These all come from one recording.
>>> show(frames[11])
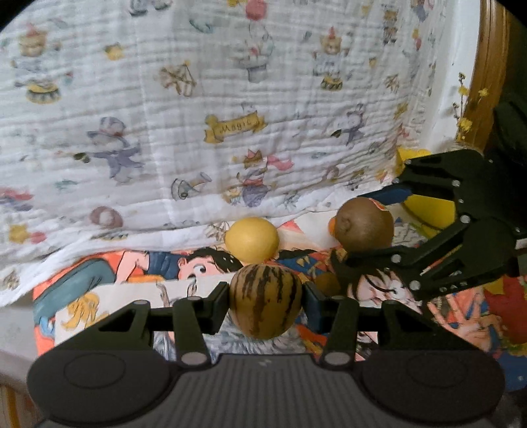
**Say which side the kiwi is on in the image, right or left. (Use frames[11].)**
right

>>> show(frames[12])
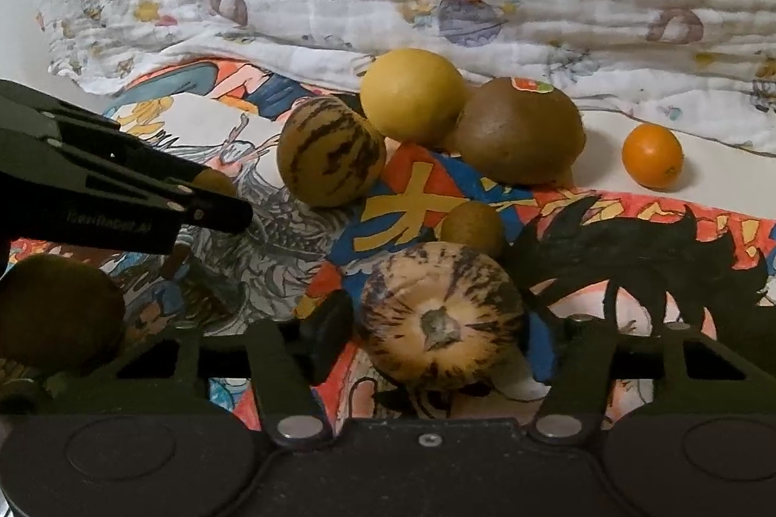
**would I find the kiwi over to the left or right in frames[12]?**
left

